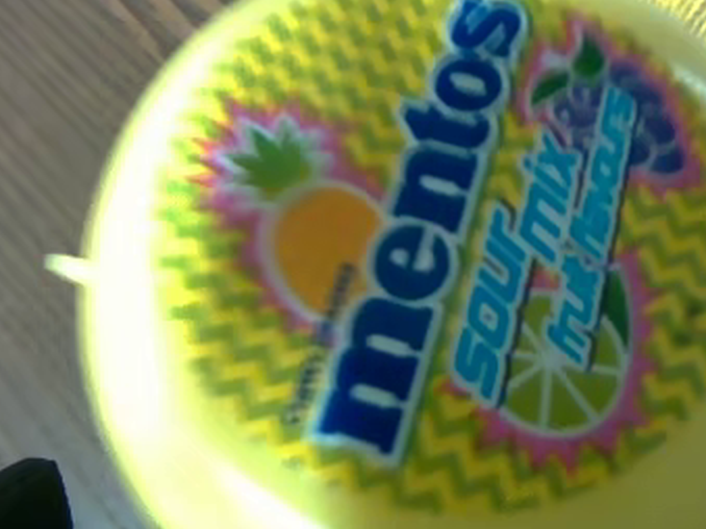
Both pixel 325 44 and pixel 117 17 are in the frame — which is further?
pixel 117 17

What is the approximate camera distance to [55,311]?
5.51 inches

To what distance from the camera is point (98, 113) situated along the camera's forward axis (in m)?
0.157

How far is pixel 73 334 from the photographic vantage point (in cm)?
13.8

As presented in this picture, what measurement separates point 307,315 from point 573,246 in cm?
3.0

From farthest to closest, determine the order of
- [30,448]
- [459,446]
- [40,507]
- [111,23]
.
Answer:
[111,23] > [30,448] > [40,507] > [459,446]

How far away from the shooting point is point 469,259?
7.4cm

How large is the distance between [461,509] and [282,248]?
0.033 m

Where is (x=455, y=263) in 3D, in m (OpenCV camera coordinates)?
(0.011, 0.000, 0.073)

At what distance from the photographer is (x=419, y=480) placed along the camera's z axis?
0.217 feet

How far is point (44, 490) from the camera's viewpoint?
0.095m

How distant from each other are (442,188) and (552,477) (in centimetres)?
3.3

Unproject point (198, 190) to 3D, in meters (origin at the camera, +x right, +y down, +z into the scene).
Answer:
(-0.017, -0.008, 0.077)

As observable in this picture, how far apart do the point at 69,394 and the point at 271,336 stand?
8.0cm

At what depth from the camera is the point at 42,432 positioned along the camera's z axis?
0.131 metres

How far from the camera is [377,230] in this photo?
7.5 cm

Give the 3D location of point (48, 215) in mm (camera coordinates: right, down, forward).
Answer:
(-66, -11, 148)

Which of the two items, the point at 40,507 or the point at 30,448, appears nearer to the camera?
the point at 40,507

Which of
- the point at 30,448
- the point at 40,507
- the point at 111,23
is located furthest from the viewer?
the point at 111,23

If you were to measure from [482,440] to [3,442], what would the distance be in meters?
0.103

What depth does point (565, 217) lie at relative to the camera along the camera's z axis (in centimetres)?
7.6

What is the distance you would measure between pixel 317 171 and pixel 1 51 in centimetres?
12.5

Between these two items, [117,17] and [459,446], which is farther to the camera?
[117,17]
